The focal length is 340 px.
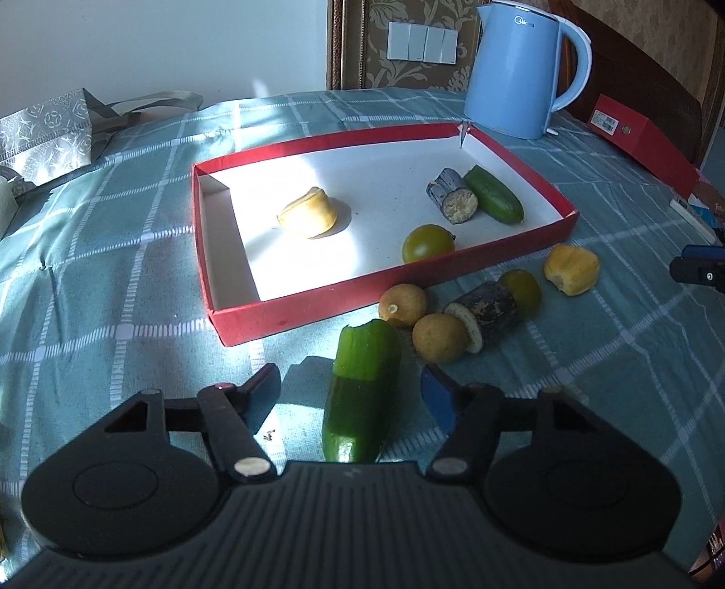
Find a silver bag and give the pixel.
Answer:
(45, 136)

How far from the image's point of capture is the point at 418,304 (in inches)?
7.46

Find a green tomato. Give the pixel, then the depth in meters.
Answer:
[521, 287], 0.197 meters

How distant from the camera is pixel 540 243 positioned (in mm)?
253

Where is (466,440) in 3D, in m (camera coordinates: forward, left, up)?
(0.068, -0.026, -0.035)

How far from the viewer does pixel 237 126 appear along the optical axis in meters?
0.420

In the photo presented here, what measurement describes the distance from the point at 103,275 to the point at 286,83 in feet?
1.932

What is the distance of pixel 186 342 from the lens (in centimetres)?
18.7

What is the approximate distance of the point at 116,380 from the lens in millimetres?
159

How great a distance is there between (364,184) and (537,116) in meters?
0.373

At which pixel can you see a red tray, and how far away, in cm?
(289, 317), 19.1 cm

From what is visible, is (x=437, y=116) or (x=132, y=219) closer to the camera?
(x=132, y=219)

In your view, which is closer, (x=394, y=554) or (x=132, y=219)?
(x=394, y=554)

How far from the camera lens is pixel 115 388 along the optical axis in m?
0.156

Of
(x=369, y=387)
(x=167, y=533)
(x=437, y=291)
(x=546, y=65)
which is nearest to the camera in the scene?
(x=167, y=533)

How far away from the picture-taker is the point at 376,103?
51.2 cm

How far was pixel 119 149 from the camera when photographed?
385 mm

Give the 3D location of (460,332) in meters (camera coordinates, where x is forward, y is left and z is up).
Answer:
(0.175, -0.059, -0.024)

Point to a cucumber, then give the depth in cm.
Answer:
(494, 194), 26.9 cm

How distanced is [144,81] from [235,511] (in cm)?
77.2

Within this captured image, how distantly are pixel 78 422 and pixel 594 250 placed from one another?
44.1 cm
